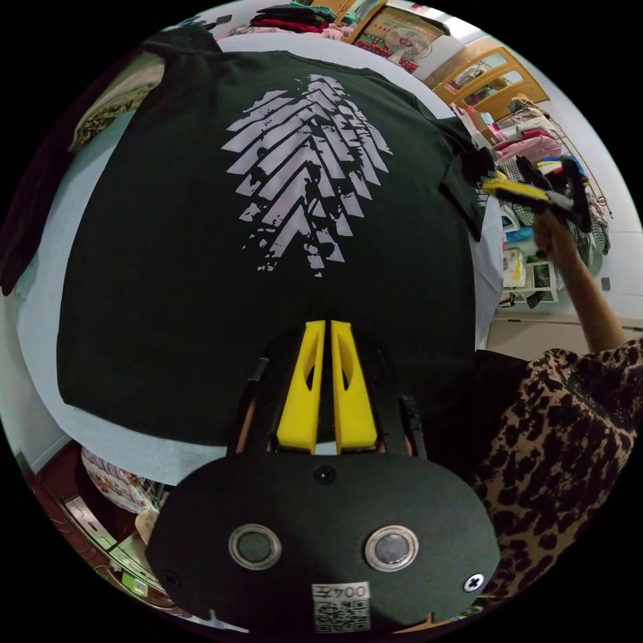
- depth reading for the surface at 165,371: 12.8cm.
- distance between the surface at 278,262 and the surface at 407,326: 14.6cm.
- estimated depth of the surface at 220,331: 14.2cm.
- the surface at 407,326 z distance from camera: 19.4cm.
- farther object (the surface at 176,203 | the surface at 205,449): The surface at 205,449.
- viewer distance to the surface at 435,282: 20.5cm.
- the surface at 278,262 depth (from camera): 15.3cm.
